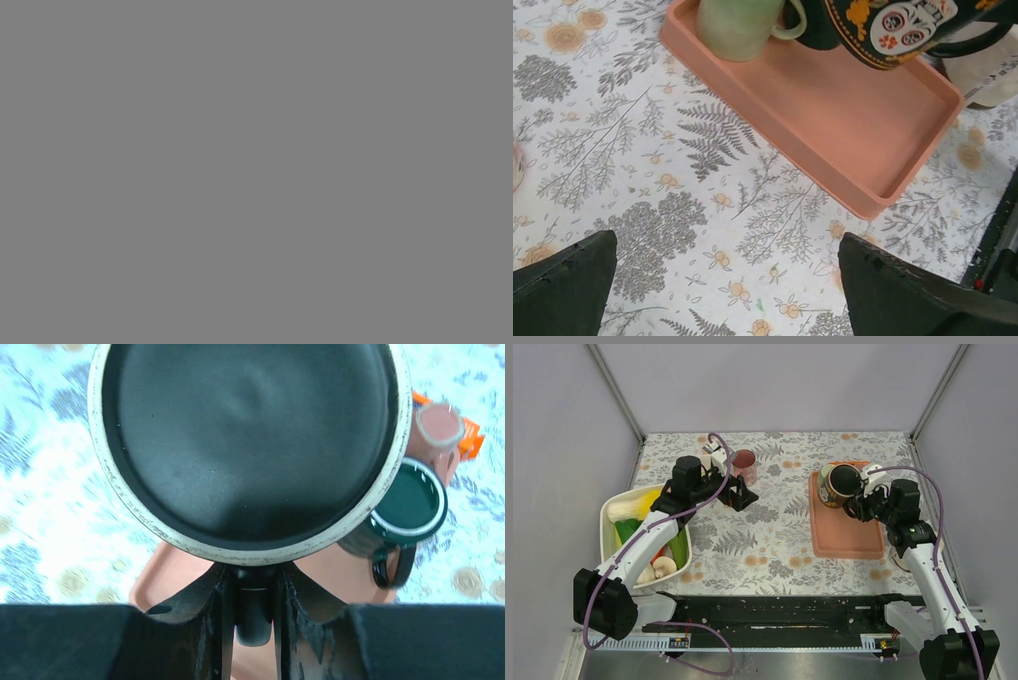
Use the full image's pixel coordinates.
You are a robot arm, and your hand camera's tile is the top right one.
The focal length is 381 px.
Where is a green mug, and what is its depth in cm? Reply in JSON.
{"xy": [743, 12], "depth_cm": 38.1}
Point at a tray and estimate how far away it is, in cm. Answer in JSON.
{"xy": [848, 127], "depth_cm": 45.6}
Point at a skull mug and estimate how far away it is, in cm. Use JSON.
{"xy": [901, 12], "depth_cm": 26.1}
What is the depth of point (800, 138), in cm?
40.7
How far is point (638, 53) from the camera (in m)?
0.437
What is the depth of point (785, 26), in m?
0.468
